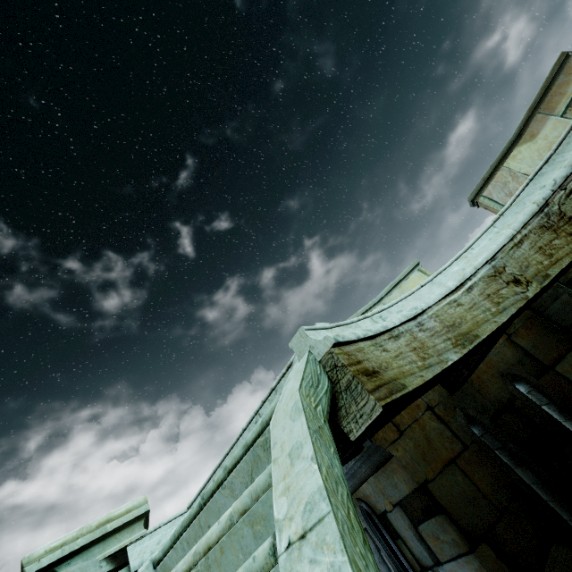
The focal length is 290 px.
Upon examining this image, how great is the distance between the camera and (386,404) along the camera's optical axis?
58.2 inches

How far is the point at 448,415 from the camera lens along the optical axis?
13.9ft

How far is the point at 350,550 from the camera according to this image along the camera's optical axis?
2.72ft

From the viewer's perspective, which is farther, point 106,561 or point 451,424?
point 451,424

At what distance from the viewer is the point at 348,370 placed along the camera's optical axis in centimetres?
159

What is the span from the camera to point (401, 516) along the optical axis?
159 inches

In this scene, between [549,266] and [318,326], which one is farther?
[549,266]

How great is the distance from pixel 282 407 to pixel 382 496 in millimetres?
3998

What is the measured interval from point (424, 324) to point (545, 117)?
15.0 ft

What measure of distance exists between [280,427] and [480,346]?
5.41ft

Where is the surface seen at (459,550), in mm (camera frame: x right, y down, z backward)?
(2094, 3192, -3445)

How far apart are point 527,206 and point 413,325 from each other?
146cm

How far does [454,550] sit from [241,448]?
357cm

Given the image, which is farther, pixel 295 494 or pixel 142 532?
pixel 142 532

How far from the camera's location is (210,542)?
153cm

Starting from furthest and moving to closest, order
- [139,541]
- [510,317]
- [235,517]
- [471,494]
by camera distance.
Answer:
[471,494]
[139,541]
[510,317]
[235,517]

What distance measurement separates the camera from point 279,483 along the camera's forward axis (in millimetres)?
1166

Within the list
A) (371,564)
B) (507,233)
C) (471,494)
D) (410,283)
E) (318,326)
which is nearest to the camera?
(371,564)

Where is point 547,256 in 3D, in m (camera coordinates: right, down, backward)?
(2.04, -0.23, -2.23)

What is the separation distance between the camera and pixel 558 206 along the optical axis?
227cm

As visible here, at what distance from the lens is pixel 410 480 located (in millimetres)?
3877

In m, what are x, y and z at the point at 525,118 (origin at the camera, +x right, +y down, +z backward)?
(3.74, -2.62, -4.48)

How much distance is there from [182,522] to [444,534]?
336 cm
